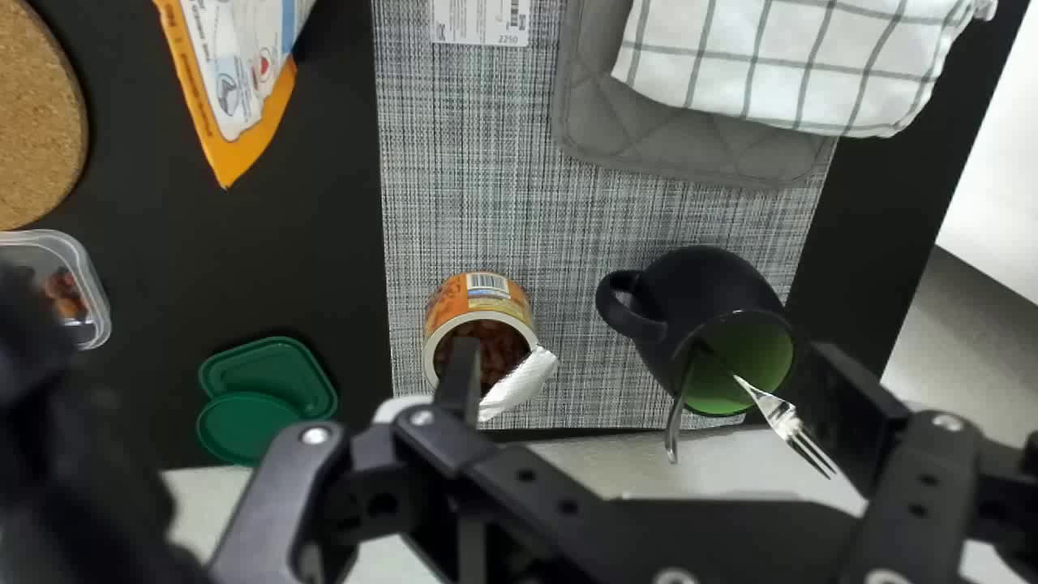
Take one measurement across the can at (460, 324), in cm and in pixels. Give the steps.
Physical span ≈ 8.2 cm
Edges: (424, 338), (527, 300)
Span in pixels = sqrt((527 - 424)^2 + (338 - 300)^2) = 110 px
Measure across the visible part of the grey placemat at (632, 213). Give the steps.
Physical span ≈ 32.8 cm
Edges: (383, 213), (812, 213)
Span in pixels = 812 - 383 = 429 px
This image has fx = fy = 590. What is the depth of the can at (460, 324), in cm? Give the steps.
Depth = focal length * physical span / span in pixels = 590 * 8.2 / 110 = 44.0 cm
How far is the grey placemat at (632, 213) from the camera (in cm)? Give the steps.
Depth = focal length * physical span / span in pixels = 590 * 32.8 / 429 = 45.1 cm
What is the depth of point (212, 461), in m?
0.521
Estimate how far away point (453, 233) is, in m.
0.438
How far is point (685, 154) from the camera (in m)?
0.420
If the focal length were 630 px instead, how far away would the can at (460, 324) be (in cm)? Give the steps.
Depth = focal length * physical span / span in pixels = 630 * 8.2 / 110 = 47.0 cm
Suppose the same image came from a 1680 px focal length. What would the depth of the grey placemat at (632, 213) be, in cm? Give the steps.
Depth = focal length * physical span / span in pixels = 1680 * 32.8 / 429 = 128.4 cm
